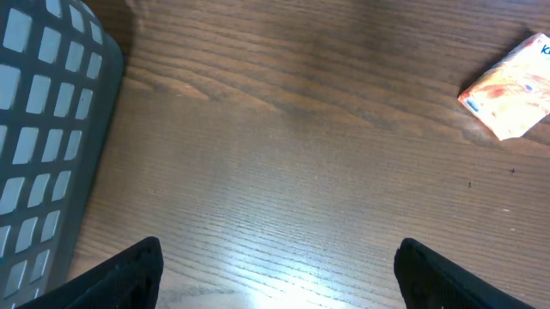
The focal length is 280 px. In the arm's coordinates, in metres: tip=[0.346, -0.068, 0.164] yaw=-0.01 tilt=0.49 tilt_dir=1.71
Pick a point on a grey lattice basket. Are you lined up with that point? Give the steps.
Grey lattice basket: pixel (60, 54)
Spot straight below the gripper: (290, 195)
Error right in the image ≈ -0.163 m
Error up in the image ≈ 0.108 m
Image right, in the arm's axes = (cos(yaw), sin(yaw)) = (cos(-0.01), sin(-0.01)) = (1.000, -0.010)
Image up, in the arm's axes = (-sin(yaw), cos(yaw)) = (0.010, 1.000)
Move = error right * image right + error up * image up = -0.163 * (1.000, -0.010) + 0.108 * (0.010, 1.000) = (-0.162, 0.110) m
Goal = tip + move = (0.346, -0.068) + (-0.162, 0.110) = (0.184, 0.042) m
Length of the move = sqrt((-0.162)^2 + 0.110^2) = 0.196 m
Lined up (within 0.02 m)? 0.196 >= 0.02, so no
